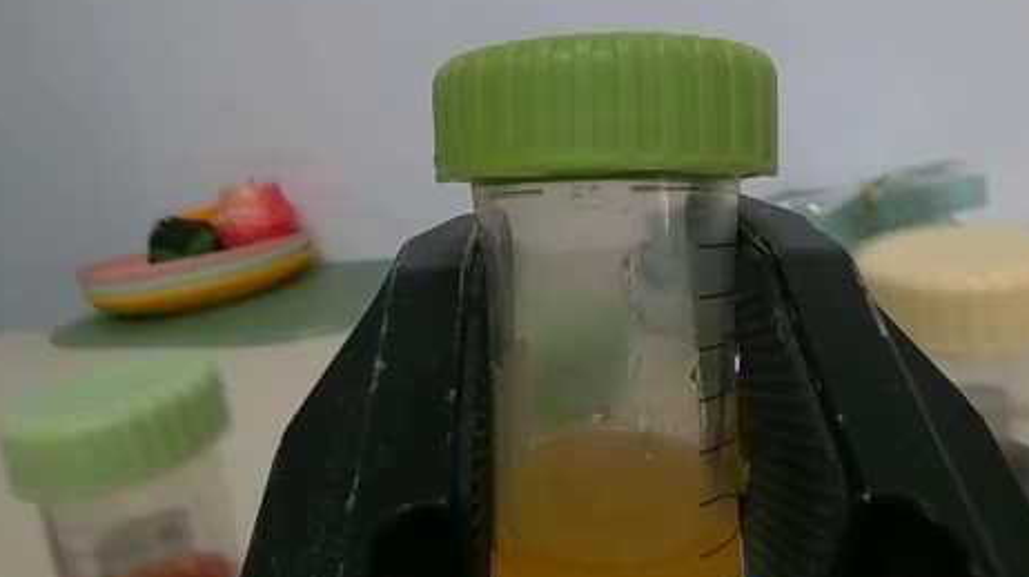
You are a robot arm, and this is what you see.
1. What is the distance between the camera and the green cap at pixel <577, 105>? Round it. Spell it out.
three inches
2. Does the green cap at pixel <577, 105> fit in 1 inch of space side to side?
yes
